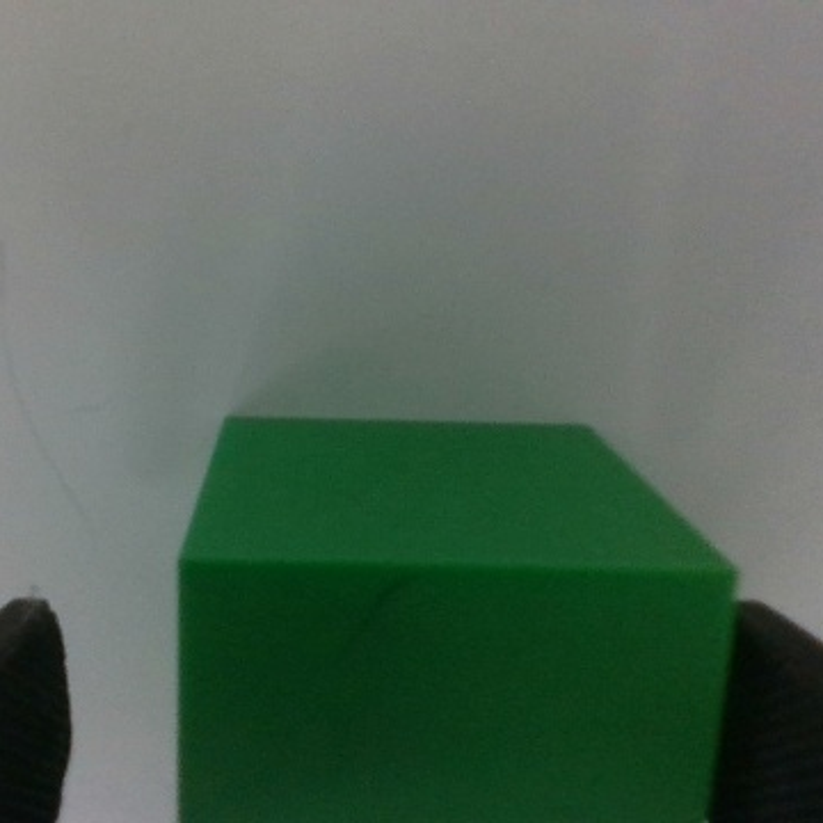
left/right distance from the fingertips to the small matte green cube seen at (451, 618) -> 0.006 m to the right
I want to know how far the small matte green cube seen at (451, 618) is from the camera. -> 0.094 m
